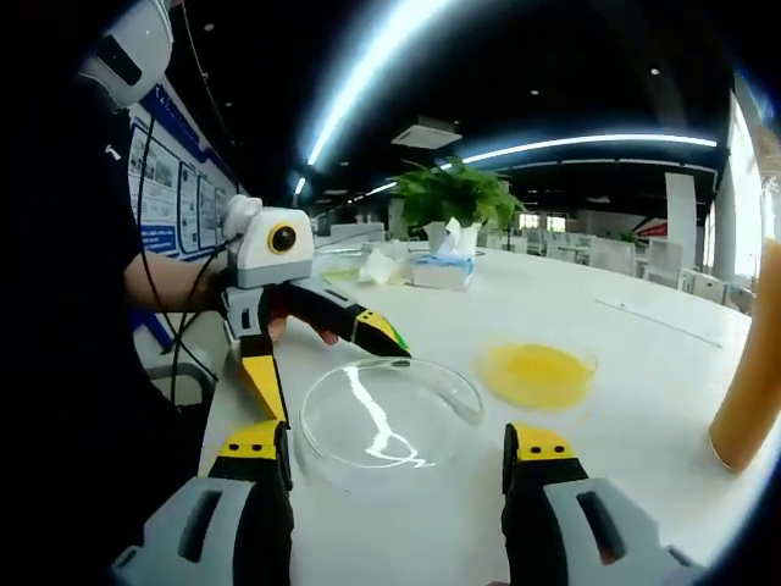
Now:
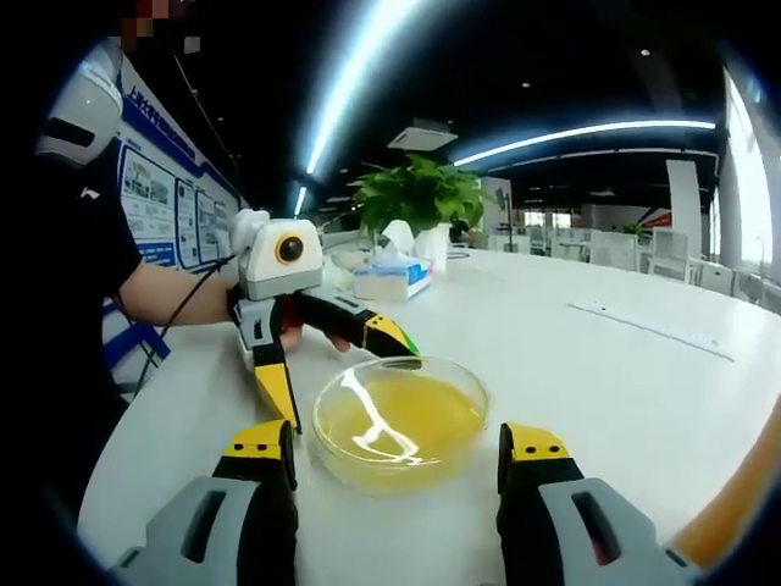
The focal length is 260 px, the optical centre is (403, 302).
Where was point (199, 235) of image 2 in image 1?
[199, 220]
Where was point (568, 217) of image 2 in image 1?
[562, 221]
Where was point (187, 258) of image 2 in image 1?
[187, 243]
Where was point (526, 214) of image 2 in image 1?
[521, 216]
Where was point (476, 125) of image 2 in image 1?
[481, 127]
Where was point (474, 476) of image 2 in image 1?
[592, 396]
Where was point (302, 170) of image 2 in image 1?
[302, 161]
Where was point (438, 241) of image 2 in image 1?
[469, 239]
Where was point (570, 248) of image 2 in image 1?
[567, 252]
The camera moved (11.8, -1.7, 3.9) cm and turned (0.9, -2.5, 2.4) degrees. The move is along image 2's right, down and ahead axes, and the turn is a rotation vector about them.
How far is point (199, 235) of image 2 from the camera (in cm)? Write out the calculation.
Same point in image 1: (199, 220)
Lens distortion: too large to triangulate
Estimated depth ≈ 273.1 cm
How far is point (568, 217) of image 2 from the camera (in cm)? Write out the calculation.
Same point in image 1: (562, 221)
Lens distortion: too large to triangulate
Estimated depth ≈ 406.4 cm
